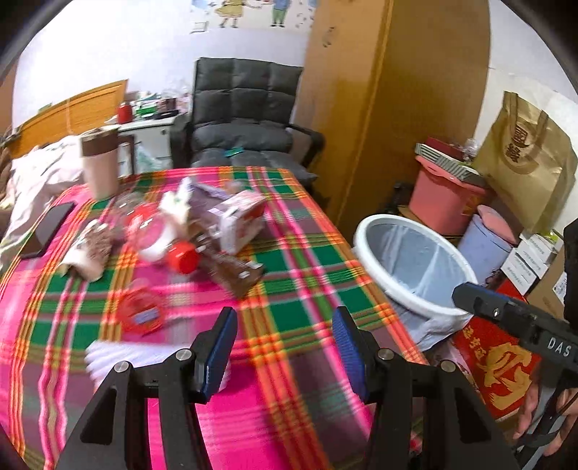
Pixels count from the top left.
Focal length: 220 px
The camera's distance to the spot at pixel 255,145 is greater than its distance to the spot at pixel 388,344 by 59.5 cm.
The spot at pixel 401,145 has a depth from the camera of 58.4 cm.
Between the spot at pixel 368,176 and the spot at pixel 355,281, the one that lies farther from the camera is the spot at pixel 368,176.
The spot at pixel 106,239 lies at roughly 21.5 cm from the camera.
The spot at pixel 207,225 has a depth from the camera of 26.7 cm.
